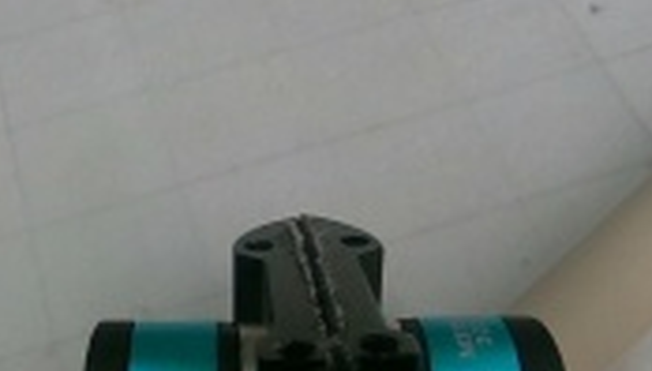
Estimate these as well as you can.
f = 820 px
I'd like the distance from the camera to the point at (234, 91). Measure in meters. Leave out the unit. 0.135
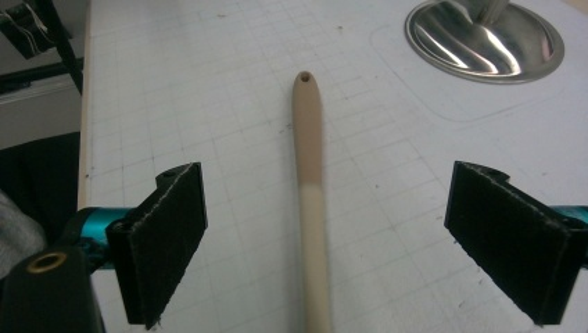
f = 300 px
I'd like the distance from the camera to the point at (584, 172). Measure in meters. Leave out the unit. 0.210
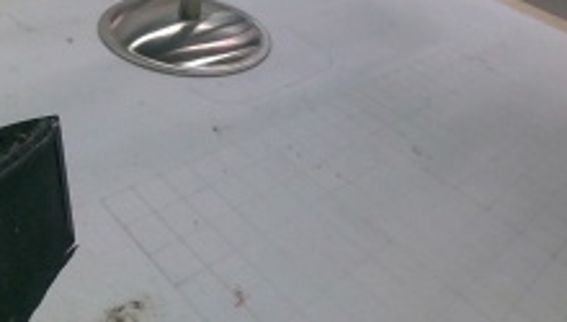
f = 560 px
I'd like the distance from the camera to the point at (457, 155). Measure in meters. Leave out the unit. 0.418
